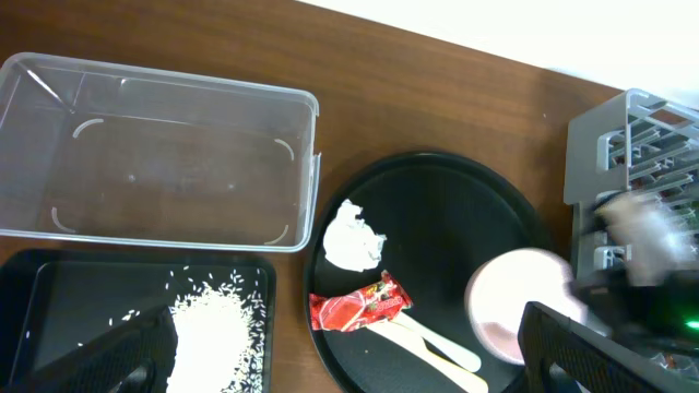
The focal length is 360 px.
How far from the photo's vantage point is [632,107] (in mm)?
528

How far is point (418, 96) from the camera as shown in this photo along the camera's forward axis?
22.22 inches

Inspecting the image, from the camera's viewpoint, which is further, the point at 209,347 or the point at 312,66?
the point at 312,66

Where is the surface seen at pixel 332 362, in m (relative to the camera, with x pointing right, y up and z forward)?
(-0.025, -0.196, 0.418)

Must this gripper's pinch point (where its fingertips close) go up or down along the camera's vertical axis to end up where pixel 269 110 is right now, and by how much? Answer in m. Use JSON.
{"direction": "up", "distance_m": 0.140}

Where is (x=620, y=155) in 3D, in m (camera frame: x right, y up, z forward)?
(0.376, 0.058, 0.493)

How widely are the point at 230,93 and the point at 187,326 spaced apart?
0.891 feet

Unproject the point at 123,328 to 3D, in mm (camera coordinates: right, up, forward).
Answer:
(-50, -29, 77)

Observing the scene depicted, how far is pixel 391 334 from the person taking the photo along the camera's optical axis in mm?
446

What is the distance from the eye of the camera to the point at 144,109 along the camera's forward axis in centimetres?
44.2

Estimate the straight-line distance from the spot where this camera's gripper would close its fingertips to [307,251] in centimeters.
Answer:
35.1

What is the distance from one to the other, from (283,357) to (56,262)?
277mm

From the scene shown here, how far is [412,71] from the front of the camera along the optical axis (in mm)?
576

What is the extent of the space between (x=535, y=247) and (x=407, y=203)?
0.207 meters

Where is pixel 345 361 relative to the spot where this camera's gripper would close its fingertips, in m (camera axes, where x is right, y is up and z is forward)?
(-0.008, -0.166, 0.333)

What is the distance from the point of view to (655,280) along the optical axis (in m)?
0.280

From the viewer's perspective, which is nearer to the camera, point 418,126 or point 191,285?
point 191,285

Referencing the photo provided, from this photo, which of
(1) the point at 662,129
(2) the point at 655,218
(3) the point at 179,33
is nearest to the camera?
(2) the point at 655,218

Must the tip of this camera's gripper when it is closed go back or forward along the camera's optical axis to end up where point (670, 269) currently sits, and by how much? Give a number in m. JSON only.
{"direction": "forward", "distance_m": 0.179}

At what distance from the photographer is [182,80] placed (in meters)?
0.388

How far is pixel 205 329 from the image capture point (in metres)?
0.404

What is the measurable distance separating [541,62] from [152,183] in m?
0.655

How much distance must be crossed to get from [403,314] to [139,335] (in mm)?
410

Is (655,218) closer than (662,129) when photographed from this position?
Yes

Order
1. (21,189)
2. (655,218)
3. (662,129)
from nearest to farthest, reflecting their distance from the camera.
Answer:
(655,218)
(21,189)
(662,129)

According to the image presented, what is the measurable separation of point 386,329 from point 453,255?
5.50 inches

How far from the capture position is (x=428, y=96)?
56.8cm
